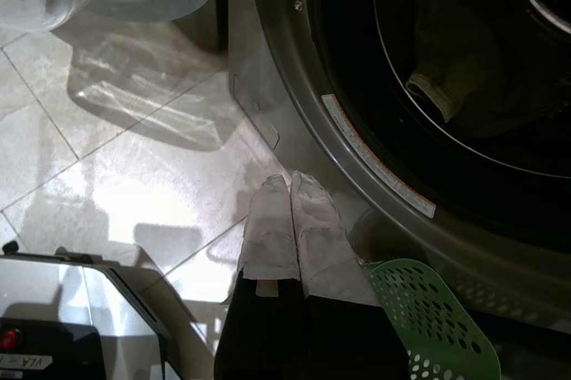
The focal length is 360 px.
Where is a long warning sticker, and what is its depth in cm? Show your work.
Position in the image: (403, 190)
Endpoints: (322, 99), (431, 217)
Size in the image = √((431 − 322)² + (217 − 99)²) = 161 px
True size ≈ 23.8 cm
Depth = focal length × true size ÷ size in the image = 360 × 23.8 ÷ 161 = 53.2 cm
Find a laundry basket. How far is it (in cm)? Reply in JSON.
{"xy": [454, 362], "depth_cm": 61.5}
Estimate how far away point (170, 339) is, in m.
0.607
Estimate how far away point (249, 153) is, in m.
0.864
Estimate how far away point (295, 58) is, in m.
0.518
